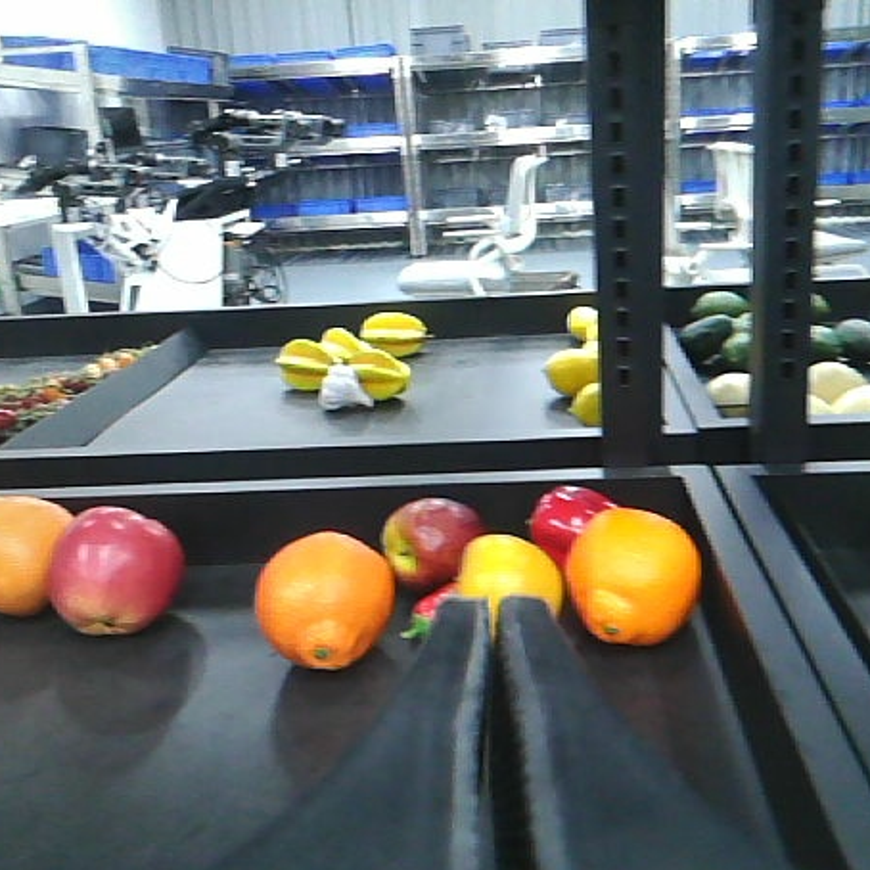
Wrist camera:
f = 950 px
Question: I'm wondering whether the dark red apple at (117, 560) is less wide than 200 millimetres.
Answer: Yes.

